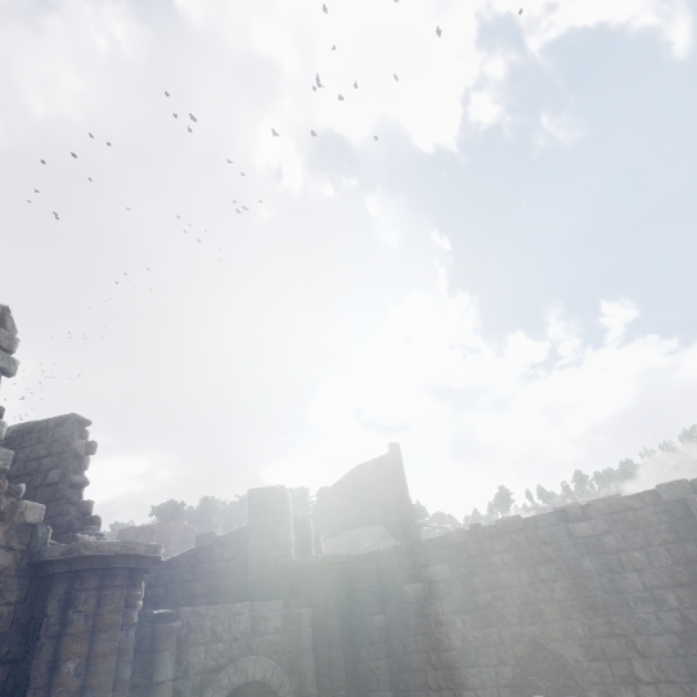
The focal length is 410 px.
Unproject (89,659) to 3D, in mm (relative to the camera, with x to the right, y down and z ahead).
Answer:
(-4310, 5207, 6733)

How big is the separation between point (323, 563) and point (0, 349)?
9891 millimetres

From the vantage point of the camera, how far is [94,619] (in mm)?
7046

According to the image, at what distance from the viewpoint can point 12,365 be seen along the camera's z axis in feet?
26.0

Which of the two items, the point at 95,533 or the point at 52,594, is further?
the point at 95,533

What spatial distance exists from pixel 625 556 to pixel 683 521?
147cm

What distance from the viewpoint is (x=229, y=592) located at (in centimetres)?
1302

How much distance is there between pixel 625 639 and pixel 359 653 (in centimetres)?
699

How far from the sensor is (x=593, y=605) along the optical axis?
9.28m

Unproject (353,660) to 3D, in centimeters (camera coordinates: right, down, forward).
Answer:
(15, 911, 1156)

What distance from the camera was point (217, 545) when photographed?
13.8m

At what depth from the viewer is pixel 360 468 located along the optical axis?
157 ft

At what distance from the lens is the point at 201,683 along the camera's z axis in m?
8.36

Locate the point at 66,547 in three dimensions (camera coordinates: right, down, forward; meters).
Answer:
(-4.99, 3.55, 7.25)

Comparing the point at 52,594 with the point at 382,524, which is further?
the point at 382,524

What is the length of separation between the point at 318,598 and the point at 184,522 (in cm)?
3790

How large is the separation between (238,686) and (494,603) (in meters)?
6.77

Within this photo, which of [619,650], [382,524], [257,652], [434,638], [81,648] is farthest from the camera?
[382,524]

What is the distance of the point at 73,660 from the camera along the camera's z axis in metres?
6.58

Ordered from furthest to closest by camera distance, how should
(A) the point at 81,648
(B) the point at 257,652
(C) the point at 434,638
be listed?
(C) the point at 434,638
(B) the point at 257,652
(A) the point at 81,648

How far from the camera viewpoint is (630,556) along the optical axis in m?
9.22

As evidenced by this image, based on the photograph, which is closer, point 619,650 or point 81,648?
point 81,648

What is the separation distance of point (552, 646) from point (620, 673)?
136 cm
